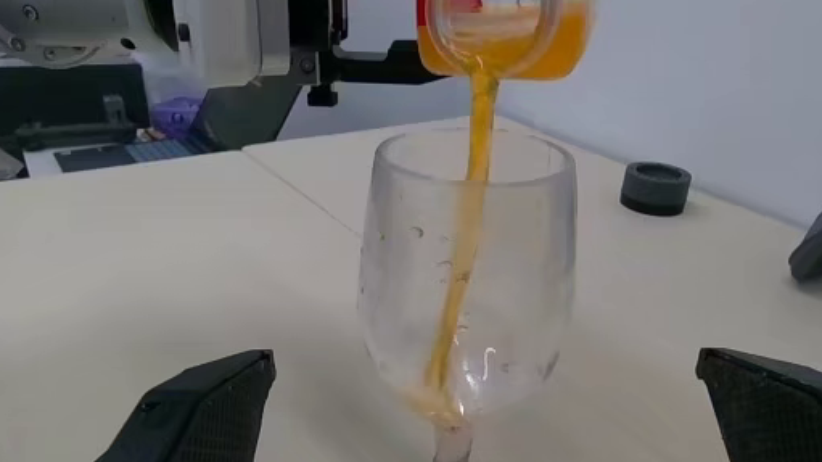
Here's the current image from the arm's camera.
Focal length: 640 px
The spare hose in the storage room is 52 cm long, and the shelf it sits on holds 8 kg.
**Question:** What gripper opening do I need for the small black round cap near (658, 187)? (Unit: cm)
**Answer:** 6.4cm

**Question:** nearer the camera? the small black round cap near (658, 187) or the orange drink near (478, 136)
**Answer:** the orange drink

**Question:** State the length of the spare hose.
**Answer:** The spare hose is 52 cm long.

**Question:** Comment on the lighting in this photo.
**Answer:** The scene is evenly and fairly brightly lit, with soft shadows on the table.

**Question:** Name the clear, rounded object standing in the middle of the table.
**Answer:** It is a transparent stemmed glass.

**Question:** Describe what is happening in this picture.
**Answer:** An orange liquid is being poured from a container into a clear stemmed glass on a pale table, with robot equipment above and dark gripper fingers at the lower edges.

